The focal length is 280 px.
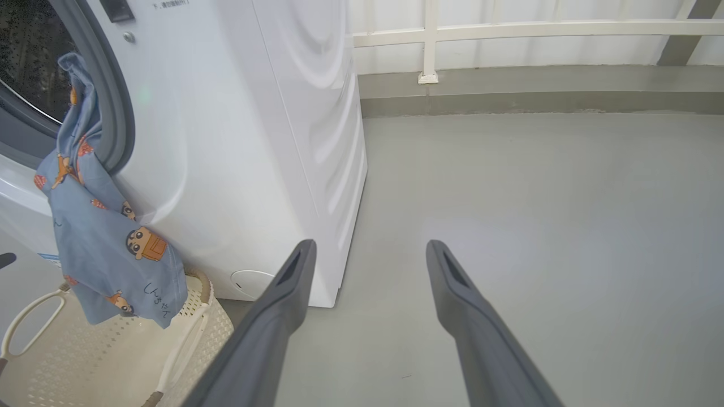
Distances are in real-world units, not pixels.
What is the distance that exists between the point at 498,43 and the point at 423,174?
0.642 m

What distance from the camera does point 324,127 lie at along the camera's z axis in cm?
38.4

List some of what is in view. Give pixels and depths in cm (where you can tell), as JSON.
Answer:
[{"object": "white-painted metal railing", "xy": [429, 39], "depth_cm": 85.6}, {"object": "low grey concrete kerb", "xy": [509, 90], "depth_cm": 86.3}, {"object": "dark grey slanted beam", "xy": [678, 51]}]

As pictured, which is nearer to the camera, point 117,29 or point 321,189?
point 117,29

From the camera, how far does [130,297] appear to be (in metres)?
0.339

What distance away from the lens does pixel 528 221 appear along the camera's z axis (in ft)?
1.793

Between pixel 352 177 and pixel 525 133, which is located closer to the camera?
pixel 352 177

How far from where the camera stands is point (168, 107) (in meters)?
0.243

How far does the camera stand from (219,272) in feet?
1.350

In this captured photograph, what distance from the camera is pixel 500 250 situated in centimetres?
50.4

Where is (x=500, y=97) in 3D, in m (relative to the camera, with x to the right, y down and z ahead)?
(0.438, -0.340, 0.864)

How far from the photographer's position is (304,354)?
1.359 feet

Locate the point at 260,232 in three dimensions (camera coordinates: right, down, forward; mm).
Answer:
(-121, 34, 329)

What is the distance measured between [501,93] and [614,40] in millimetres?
494

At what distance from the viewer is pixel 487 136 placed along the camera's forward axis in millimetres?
804

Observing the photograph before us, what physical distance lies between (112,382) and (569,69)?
1464 millimetres

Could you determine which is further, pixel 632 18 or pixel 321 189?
pixel 632 18

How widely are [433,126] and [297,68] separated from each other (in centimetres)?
67.6
